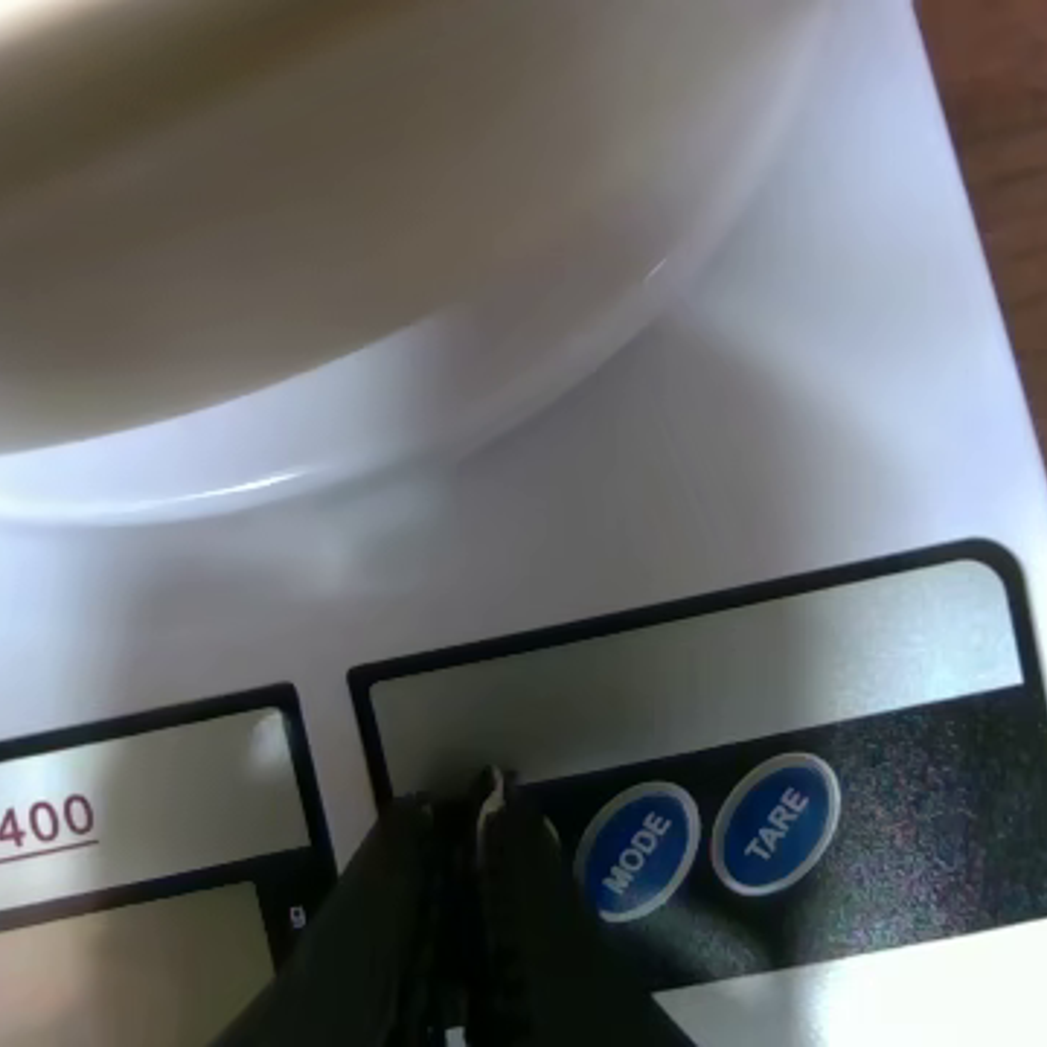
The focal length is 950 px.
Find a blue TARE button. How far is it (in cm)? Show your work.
Pixel: (777, 824)
Opposite edges: (721, 879), (830, 770)
Apparent size = √((830 - 721)² + (879 - 770)²) = 154 px
True size ≈ 1.6 cm
Depth = focal length · true size / apparent size = 950 · 1.6 / 154 = 9.9 cm
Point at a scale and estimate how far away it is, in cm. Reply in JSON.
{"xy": [13, 740], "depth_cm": 9.6}
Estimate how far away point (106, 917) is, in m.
0.10
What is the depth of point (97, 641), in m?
0.10
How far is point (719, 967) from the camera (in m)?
0.10
